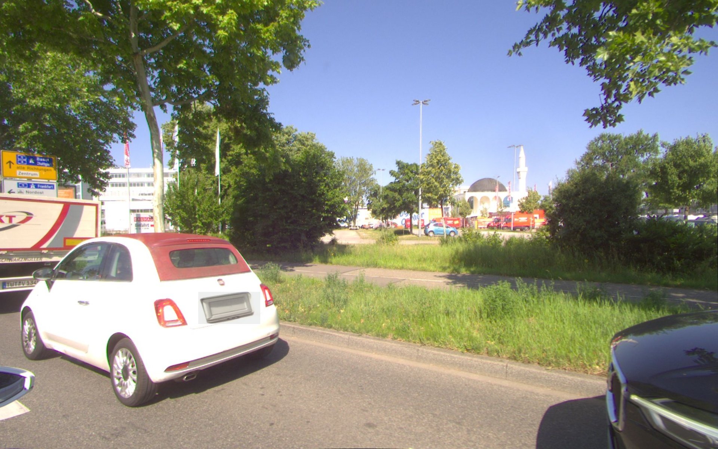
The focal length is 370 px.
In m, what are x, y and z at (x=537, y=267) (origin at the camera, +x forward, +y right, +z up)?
(10.99, 5.33, -1.04)

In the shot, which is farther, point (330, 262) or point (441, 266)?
point (330, 262)

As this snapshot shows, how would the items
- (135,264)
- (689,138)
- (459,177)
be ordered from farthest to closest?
1. (689,138)
2. (459,177)
3. (135,264)

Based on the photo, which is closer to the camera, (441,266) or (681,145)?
(441,266)

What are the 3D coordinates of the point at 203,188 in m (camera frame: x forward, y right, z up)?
(23.62, -10.00, 2.65)

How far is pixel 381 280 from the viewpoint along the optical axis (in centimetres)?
1088

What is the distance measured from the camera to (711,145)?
987 inches

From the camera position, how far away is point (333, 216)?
59.6 ft

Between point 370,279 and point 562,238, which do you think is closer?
point 370,279

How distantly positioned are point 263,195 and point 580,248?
12513mm

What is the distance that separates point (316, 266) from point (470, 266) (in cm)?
589

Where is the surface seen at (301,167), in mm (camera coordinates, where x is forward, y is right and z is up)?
(17776, -2801, 2972)

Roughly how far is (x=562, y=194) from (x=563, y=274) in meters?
3.19

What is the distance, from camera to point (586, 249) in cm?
1169

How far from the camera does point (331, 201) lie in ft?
58.2

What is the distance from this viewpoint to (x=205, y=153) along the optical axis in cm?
1488

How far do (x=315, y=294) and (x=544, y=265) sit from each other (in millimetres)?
8177

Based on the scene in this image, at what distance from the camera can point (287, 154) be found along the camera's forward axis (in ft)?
55.0

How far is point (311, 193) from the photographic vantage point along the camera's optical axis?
18.1m

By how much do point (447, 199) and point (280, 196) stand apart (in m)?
10.2

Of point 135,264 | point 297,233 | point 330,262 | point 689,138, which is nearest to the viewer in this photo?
point 135,264

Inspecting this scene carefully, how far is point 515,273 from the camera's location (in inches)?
445

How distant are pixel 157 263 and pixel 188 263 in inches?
10.7
